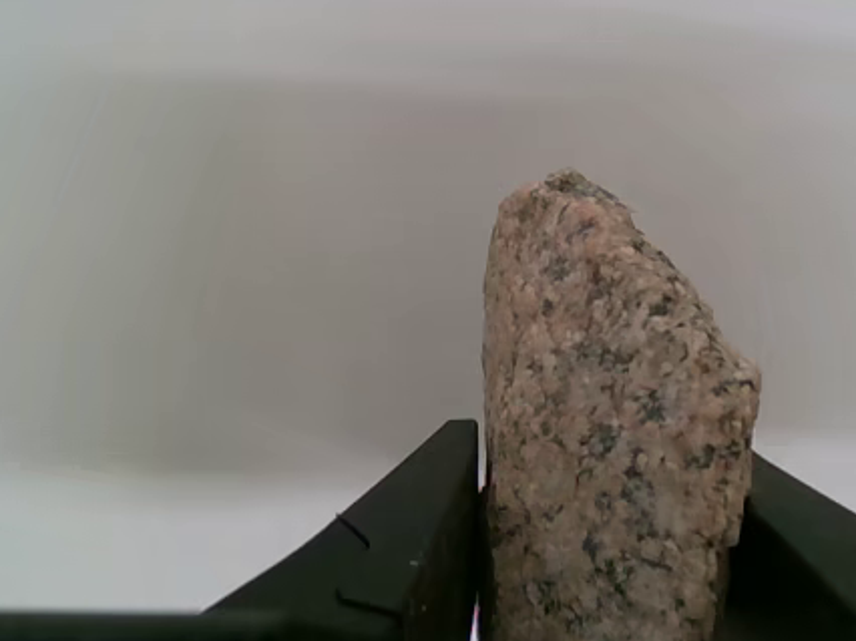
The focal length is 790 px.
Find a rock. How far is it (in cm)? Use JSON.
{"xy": [666, 441], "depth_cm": 7.4}
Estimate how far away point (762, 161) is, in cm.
15.1
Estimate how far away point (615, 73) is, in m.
0.148
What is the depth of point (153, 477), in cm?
13.4
